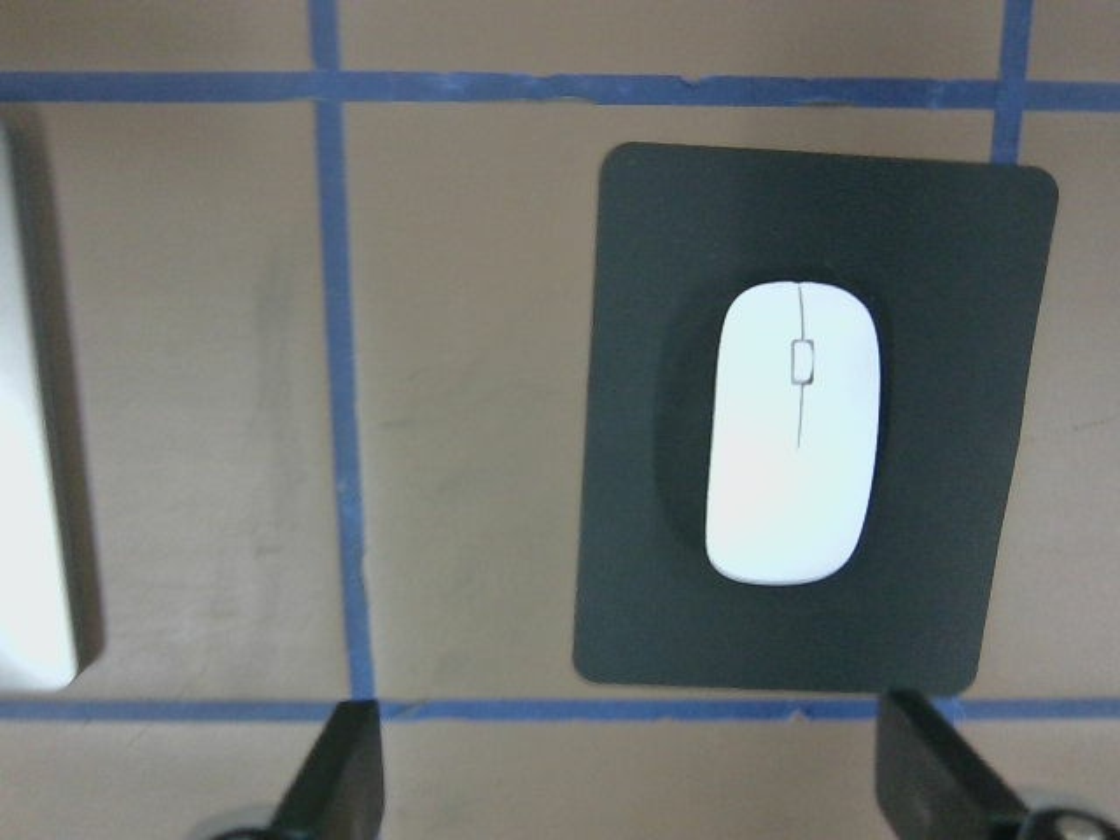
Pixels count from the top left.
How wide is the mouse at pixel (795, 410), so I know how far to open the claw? ~5.9 centimeters.
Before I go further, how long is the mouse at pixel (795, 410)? ~11.0 centimeters.
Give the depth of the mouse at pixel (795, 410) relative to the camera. ~28.3 centimeters.
